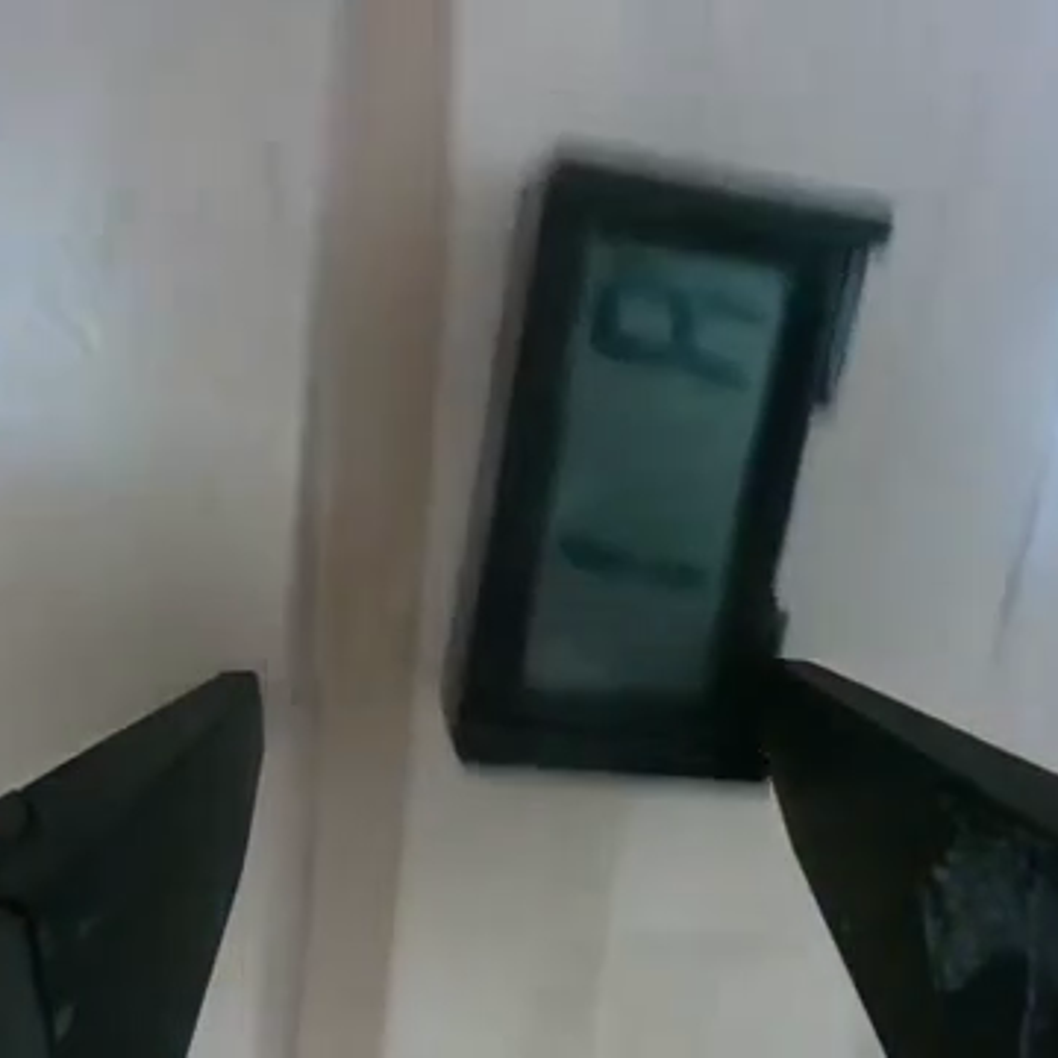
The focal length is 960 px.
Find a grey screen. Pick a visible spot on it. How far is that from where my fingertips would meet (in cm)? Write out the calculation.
Where the fingertips would meet: pixel (526, 705), depth ~ 11.0 cm
Grey screen: pixel (653, 474), depth ~ 9.7 cm
Ahead = object depth - fingertip depth = 9.7 - 11.0 = -1.3 cm
Right of the fingertips ~ 1.2 cm
Down from the fingertips ~ -2.6 cm
Straight-line distance = sqrt(ahead**2 + right**2 + down**2) = sqrt((-1.3)**2 + 1.2**2 + (-2.6)**2) = 3.1 cm
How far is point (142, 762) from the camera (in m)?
0.079
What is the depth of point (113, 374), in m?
0.101
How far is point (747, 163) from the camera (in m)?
0.104
